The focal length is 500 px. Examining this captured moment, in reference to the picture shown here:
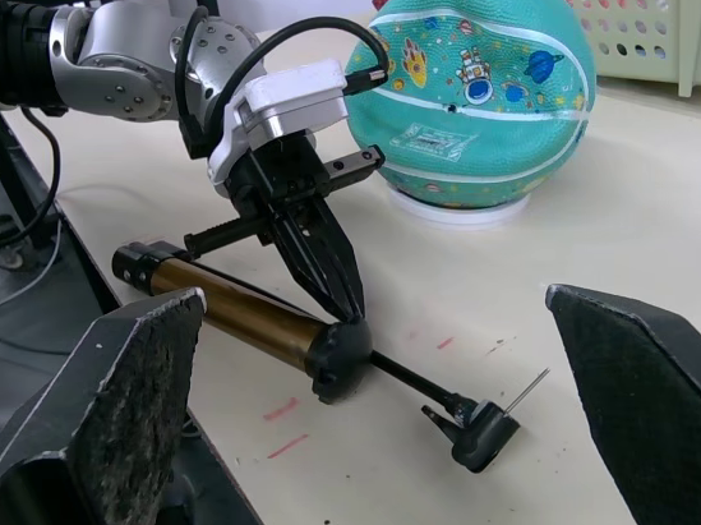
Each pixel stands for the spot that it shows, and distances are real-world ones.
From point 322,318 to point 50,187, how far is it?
1.025 feet

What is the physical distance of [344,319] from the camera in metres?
0.259

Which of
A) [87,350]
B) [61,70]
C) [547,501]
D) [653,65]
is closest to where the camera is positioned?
[87,350]

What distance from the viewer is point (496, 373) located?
0.264 metres

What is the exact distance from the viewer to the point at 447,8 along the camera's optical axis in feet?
1.109

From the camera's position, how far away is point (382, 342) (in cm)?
28.5

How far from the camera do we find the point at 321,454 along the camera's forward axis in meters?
0.233

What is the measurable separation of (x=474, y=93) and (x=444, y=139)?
1.58 inches

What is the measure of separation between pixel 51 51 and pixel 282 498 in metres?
0.273

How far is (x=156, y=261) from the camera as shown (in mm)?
308

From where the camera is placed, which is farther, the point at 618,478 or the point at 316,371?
the point at 316,371

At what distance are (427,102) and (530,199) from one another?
0.116 m

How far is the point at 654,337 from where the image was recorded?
0.073m

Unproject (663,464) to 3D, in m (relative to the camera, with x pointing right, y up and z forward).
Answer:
(0.044, -0.028, 0.071)

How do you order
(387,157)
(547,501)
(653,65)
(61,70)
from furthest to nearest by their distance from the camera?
1. (653,65)
2. (387,157)
3. (61,70)
4. (547,501)

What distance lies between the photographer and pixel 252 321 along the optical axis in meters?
0.266

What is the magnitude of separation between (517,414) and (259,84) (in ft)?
0.643

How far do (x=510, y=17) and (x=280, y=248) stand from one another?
0.641 ft

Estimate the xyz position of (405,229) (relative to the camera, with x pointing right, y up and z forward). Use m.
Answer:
(0.041, 0.025, 0.374)

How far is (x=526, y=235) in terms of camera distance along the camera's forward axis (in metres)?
0.364

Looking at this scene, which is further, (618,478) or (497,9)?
(497,9)

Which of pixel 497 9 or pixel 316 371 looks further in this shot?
pixel 497 9

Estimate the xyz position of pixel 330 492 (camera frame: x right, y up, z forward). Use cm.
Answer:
(-0.9, -10.2, 21.8)
